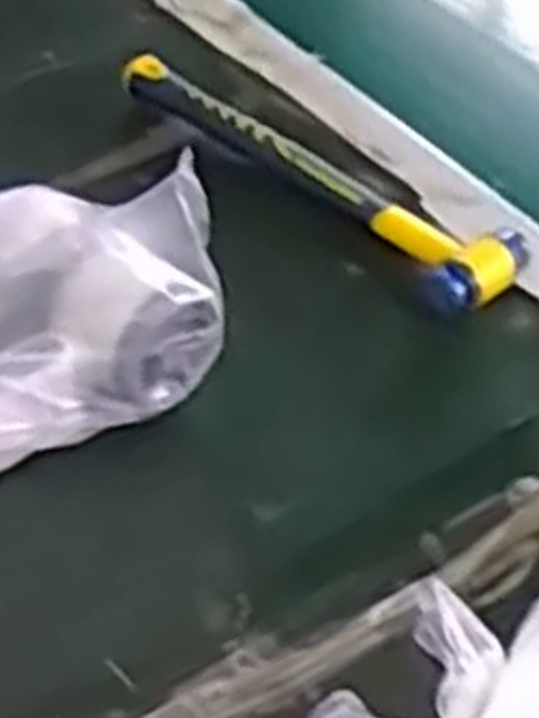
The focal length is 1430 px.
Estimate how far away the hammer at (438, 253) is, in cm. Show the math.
Edges: (122, 79), (519, 274)
Real size across the line of sight ≈ 22.2 cm
Size in the image = √((519 - 122)² + (274 - 79)²) = 442 px
Depth = focal length · real size / size in the image = 1430 · 22.2 / 442 = 71.8 cm
